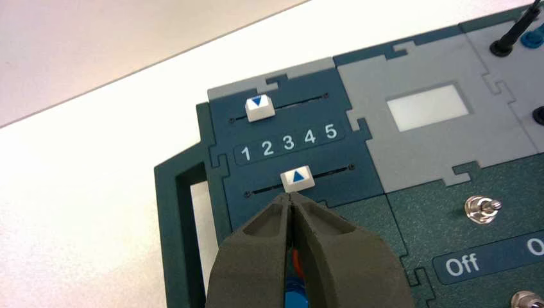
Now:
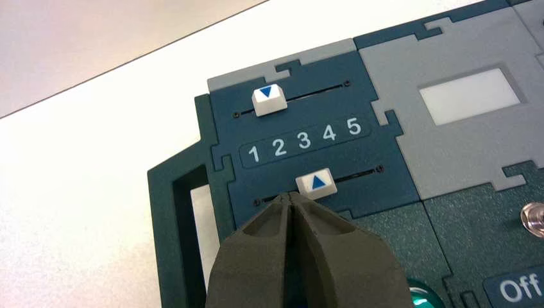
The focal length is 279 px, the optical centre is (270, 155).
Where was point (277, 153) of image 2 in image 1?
[265, 153]
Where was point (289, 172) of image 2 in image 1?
[275, 168]
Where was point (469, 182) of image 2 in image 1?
[425, 179]
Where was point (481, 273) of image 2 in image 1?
[431, 253]
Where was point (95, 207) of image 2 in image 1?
[102, 203]
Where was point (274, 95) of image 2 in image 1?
[263, 104]
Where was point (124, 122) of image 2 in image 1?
[130, 127]
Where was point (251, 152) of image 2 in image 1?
[244, 152]
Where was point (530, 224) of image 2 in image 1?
[472, 213]
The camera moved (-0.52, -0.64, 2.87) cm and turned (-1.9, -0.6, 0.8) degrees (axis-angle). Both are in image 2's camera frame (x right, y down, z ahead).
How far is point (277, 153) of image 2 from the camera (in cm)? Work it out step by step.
Same point in image 1: (265, 153)
Lens distortion: small
Corrected for the turn = (265, 153) rotated by (1.9, 0.6, -0.8) degrees = (268, 144)
Shift in x = 268 - 277 = -9 px, too small to triangulate
Depth ≈ 16.2 cm
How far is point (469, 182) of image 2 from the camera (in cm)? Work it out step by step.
Same point in image 1: (425, 179)
Lens distortion: small
Corrected for the turn = (425, 179) rotated by (1.9, 0.6, -0.8) degrees = (429, 168)
Shift in x = 429 - 469 = -40 px
Pixels from centre = 429 - 270 = 159 px
Depth = (focal length * move right - pixels from centre * move ahead) / shift = (279 * (-0.52) - 159 * 2.87) / (-40) = (-145.08 - 456.33) / (-40) = -601.41 / (-40) = 15.0 cm
